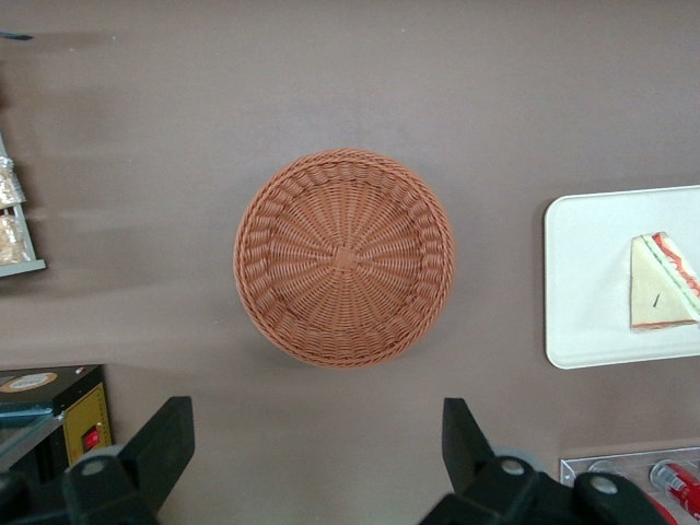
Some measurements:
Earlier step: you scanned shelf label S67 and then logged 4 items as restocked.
Query: Please determine how far apart the spot at (345, 258) and point (528, 152) are. Report lengths in inches. Number only.
Result: 12.0
Query: Please compute the straight-line distance between point (653, 430) and point (547, 124). Report lengths in inches. Number only.
Result: 20.5
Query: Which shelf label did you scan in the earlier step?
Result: Shelf label S67
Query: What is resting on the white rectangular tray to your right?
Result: A wedge-shaped sandwich is on the white tray.
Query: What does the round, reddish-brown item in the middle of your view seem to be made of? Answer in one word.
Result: Wicker
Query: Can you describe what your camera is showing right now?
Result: A round woven basket sits on a grey surface between a white tray holding a sandwich and some packaged items on a rack, with a black and yellow box, red cans and dark gripper fingers along the bottom.
